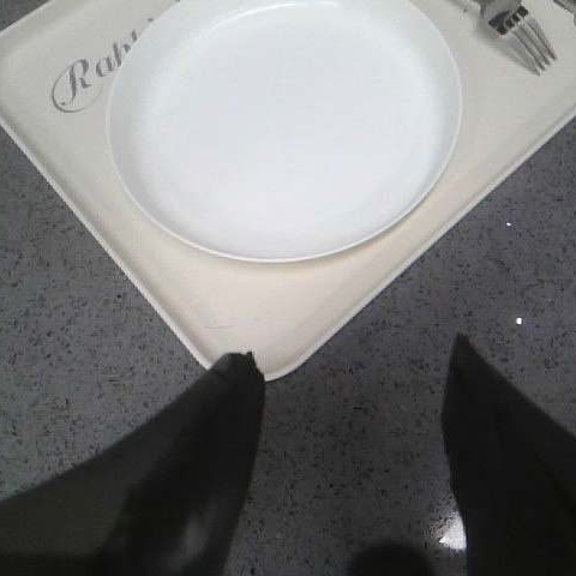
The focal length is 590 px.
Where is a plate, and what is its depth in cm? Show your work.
Location: (279, 129)
Endpoints: (107, 130), (457, 130)
Size in pixels = 457 − 107 = 350 px
Real size ≈ 18.0 cm
Depth = focal length × real size ÷ size in pixels = 590 × 18.0 ÷ 350 = 30.3 cm
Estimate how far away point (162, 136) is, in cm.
32.4
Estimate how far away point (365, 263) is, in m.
0.290
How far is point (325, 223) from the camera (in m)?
0.297
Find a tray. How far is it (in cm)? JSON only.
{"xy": [42, 77], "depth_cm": 34.6}
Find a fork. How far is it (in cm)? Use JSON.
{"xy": [511, 21], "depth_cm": 32.6}
